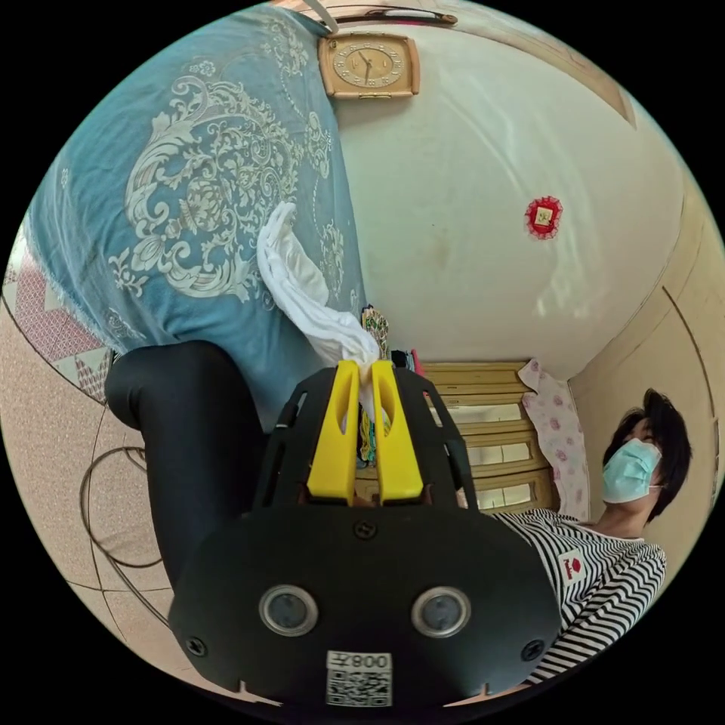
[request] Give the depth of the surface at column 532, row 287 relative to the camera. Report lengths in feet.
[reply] roughly 4.5 ft
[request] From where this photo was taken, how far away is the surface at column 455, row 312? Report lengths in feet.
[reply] roughly 5.8 ft
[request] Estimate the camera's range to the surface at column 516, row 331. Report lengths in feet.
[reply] roughly 6.1 ft
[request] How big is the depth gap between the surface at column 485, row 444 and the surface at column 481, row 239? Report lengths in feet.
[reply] roughly 2.5 ft
